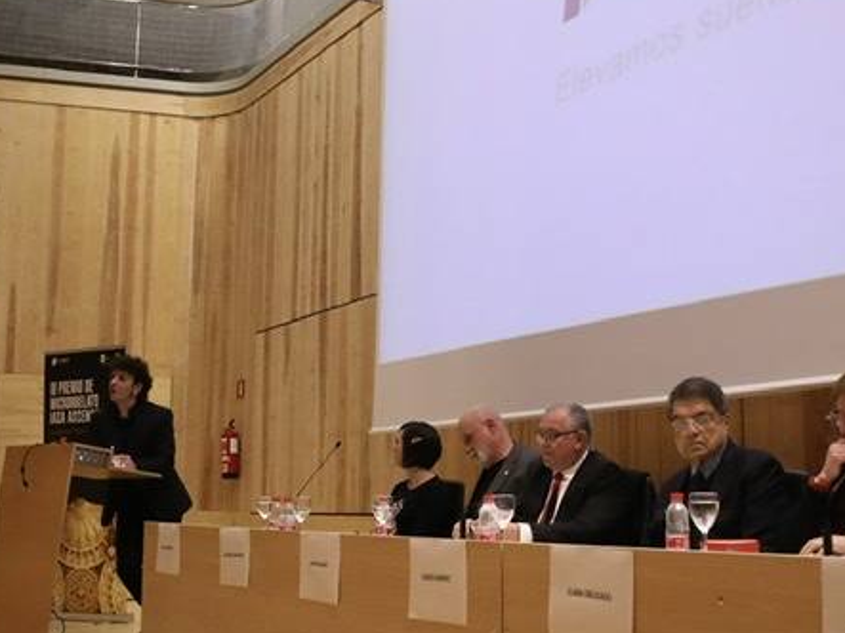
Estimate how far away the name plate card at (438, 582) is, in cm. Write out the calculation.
Edges: (439, 540), (439, 624)
True span ≈ 14.7 cm
Apparent span = 624 - 540 = 84 px
Focal length ≈ 1120 px
Distance from the camera = focal length * true span / apparent span = 1120 * 14.7 / 84 = 196.0 cm
